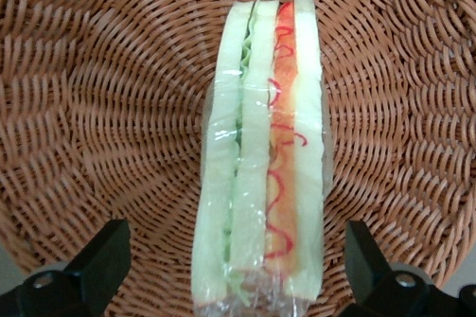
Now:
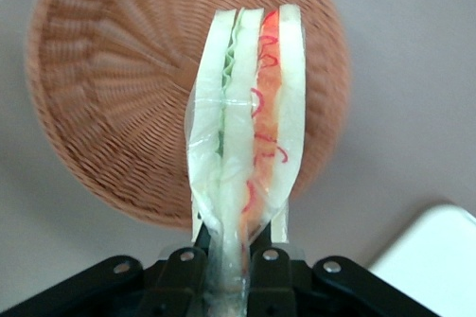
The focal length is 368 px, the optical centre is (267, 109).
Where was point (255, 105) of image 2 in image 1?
moved
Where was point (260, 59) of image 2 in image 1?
moved
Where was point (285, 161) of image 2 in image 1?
moved
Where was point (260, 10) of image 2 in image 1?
moved
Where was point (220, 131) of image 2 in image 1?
moved
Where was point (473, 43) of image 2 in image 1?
out of view
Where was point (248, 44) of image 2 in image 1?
moved
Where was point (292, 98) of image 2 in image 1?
moved
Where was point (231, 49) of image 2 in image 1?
moved
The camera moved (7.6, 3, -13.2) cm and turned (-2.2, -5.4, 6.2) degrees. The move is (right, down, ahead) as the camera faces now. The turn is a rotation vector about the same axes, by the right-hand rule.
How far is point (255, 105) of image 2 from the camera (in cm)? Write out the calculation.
In image 1: it moved, so can't triangulate
Depth by eye ≈ 14.5 cm
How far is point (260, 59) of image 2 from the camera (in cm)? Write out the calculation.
In image 1: it moved, so can't triangulate
Depth by eye ≈ 15.7 cm
